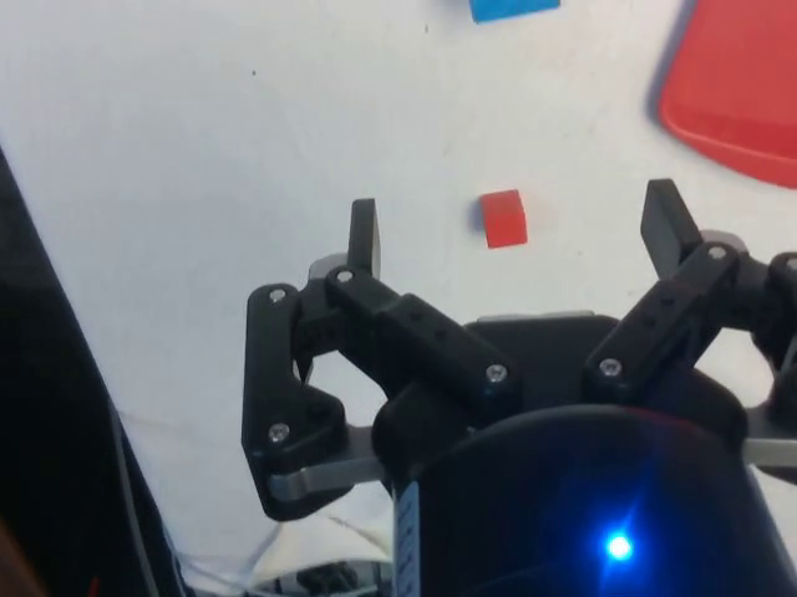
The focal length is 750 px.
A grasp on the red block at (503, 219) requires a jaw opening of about 2.9 cm.
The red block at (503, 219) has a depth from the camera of 54.7 cm.
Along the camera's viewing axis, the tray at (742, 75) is 49.6 cm out.
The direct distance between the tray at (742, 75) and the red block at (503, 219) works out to 17.9 cm.
